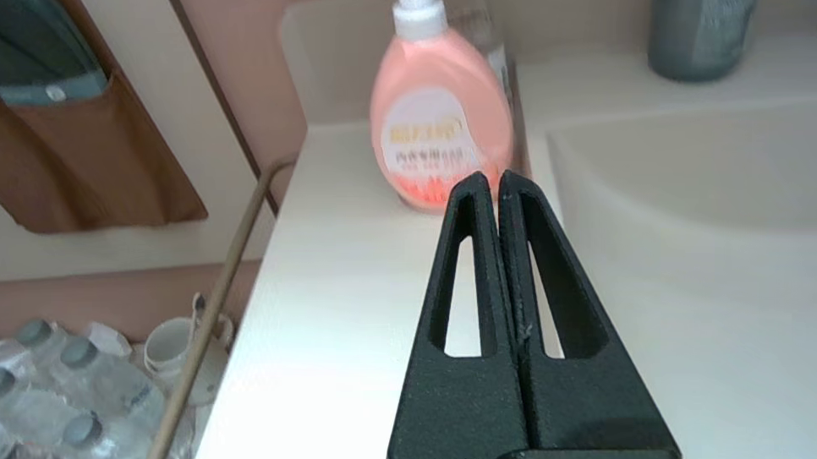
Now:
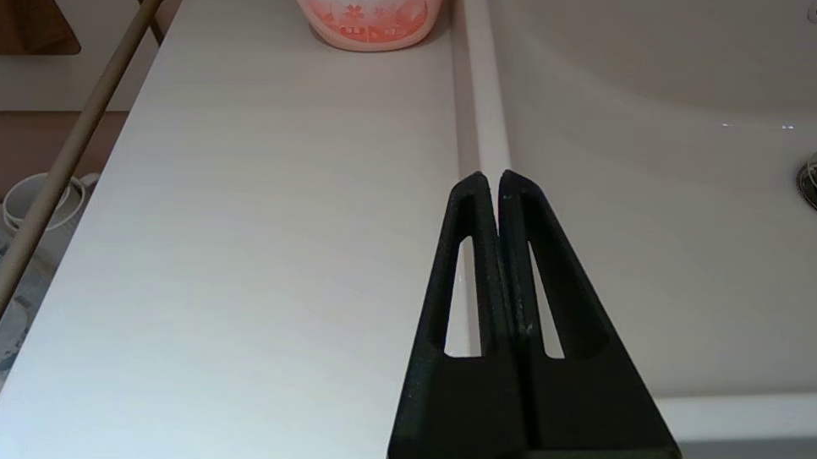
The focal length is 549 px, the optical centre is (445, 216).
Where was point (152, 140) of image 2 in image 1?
[273, 310]
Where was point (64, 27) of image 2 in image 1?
[196, 199]
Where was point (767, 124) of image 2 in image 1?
out of view
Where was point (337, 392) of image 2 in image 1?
out of view
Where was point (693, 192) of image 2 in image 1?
[779, 320]
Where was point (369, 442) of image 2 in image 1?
out of view
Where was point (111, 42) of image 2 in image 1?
[232, 207]
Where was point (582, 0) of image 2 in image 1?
[641, 145]
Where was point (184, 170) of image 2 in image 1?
[300, 337]
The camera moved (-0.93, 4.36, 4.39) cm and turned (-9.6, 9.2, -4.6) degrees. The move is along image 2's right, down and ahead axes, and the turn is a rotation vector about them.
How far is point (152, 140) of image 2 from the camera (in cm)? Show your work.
Same point in image 1: (273, 310)
Lens distortion: small
Without the rotation = (273, 310) rotated by (9.6, -9.2, 4.6) degrees = (169, 202)
Parallax in y = 202 - 140 = 62 px
Pixels from centre = 202 - 216 = -14 px
Depth = (focal length * move down - pixels from centre * move ahead) / parallax = (549 * 4.36 - (-14) * 4.39) / 62 = (2393.64 - (-61.46)) / 62 = 2455.1 / 62 = 39.6 cm
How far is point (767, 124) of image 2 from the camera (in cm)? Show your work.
Same point in image 1: out of view, so can't triangulate
Depth ~ 48.2 cm
